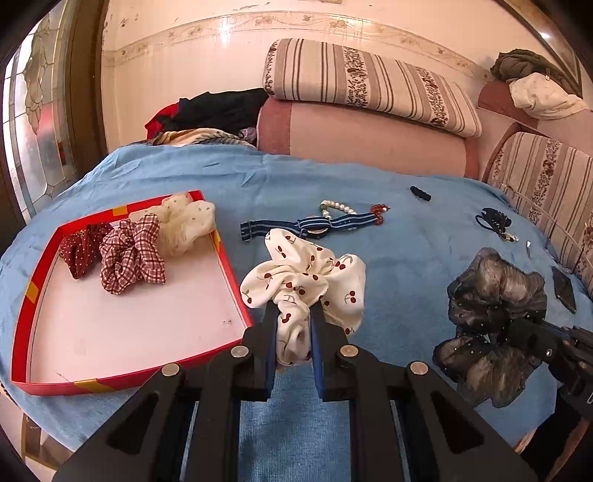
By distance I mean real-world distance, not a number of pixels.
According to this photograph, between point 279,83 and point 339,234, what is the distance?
491mm

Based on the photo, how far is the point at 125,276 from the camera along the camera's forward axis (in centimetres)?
17.0

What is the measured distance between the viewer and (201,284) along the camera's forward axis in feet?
0.675

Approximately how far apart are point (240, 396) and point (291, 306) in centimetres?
4.9

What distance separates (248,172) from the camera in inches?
17.21

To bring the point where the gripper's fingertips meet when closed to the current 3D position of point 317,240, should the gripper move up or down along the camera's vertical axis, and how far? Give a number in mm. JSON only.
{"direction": "up", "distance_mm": 46}

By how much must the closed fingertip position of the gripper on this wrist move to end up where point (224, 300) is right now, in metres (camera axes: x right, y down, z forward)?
(-0.063, 0.013, 0.065)

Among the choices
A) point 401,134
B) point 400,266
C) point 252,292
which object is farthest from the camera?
point 401,134

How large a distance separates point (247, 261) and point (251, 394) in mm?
193

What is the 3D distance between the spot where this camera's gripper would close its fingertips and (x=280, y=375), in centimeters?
6.1

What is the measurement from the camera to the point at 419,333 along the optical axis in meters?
0.184

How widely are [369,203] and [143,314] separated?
0.387 metres

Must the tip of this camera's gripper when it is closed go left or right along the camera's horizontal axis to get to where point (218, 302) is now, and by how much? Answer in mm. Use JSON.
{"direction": "left", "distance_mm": 69}

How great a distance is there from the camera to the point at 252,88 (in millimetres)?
747

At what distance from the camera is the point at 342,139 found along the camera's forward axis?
605mm

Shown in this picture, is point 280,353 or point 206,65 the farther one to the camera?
point 206,65

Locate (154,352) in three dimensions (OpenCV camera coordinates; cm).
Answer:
(-11.2, 8.3, 14.3)

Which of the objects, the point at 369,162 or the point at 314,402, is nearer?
the point at 314,402

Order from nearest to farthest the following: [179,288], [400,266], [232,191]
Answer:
[179,288] → [400,266] → [232,191]

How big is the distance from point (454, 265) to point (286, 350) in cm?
30.1

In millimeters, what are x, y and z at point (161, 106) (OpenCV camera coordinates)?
(-623, -661, 777)

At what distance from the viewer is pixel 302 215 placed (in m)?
0.333

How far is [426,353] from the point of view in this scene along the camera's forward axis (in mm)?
166

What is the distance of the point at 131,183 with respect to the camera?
0.408 m

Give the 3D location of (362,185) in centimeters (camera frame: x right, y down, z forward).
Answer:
(14.3, -13.2, 45.5)

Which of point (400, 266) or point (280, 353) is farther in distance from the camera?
point (400, 266)

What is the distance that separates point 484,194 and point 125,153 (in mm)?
1153
